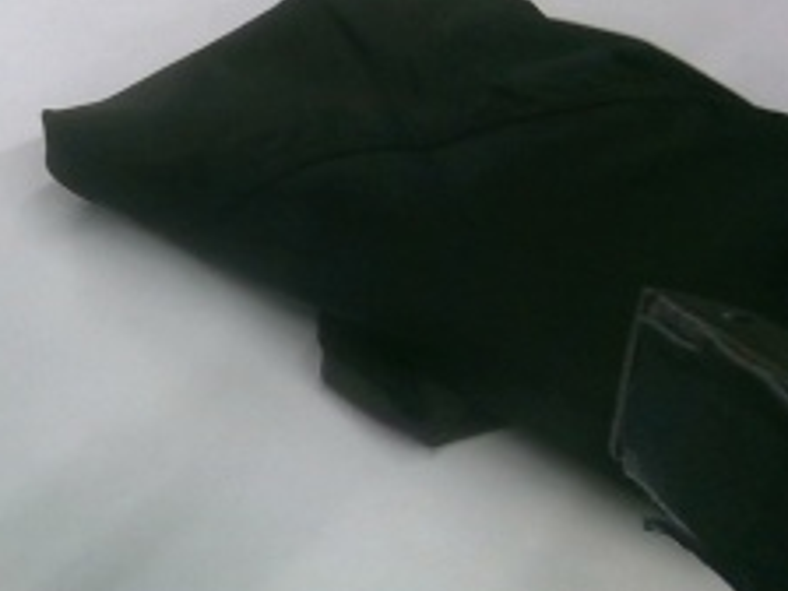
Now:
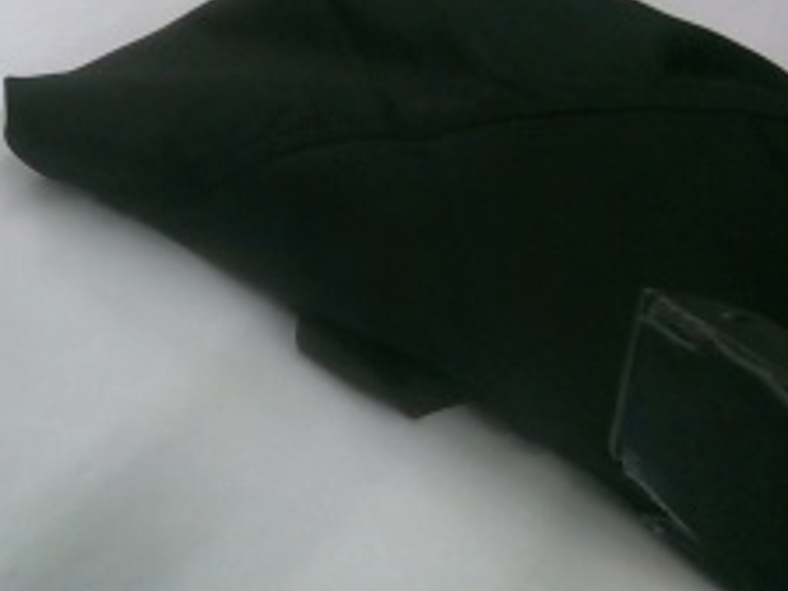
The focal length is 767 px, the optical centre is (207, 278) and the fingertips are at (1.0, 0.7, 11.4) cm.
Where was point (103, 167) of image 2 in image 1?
[139, 185]
